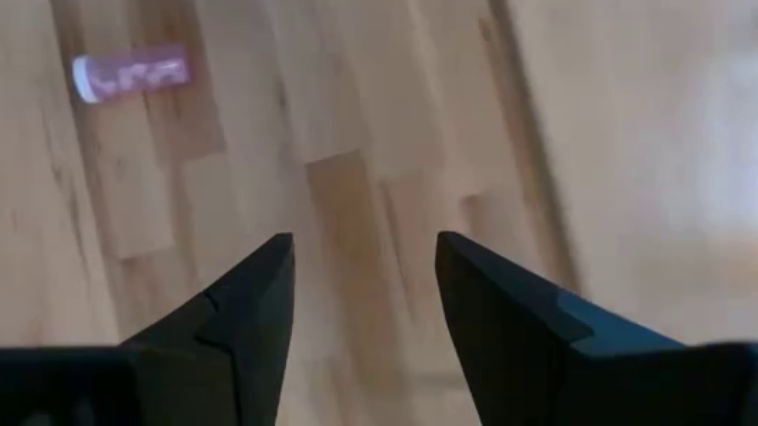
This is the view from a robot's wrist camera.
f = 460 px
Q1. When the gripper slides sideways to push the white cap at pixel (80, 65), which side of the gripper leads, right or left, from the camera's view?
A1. left

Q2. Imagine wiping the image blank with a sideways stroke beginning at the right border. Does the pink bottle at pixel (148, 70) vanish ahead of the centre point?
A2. no

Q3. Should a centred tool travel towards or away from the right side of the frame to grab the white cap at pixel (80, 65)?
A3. away from

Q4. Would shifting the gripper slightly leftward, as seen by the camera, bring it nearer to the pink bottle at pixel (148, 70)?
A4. yes

